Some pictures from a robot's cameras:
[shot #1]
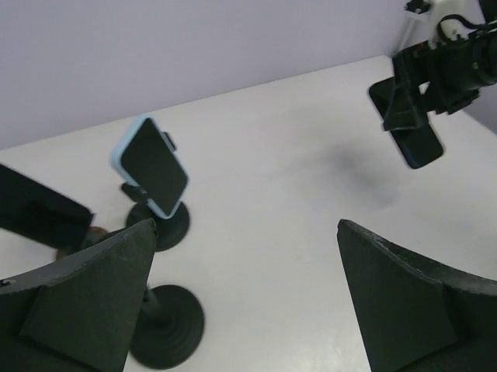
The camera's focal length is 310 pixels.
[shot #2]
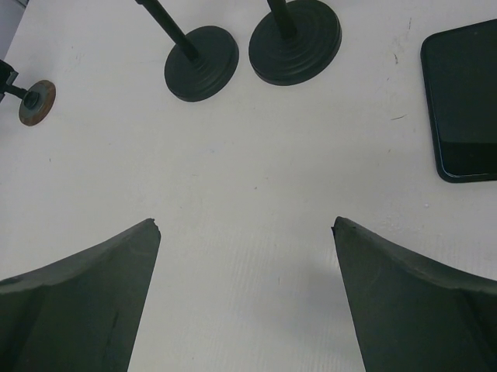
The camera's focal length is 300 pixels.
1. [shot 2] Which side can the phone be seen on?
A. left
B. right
B
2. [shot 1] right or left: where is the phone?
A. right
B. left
B
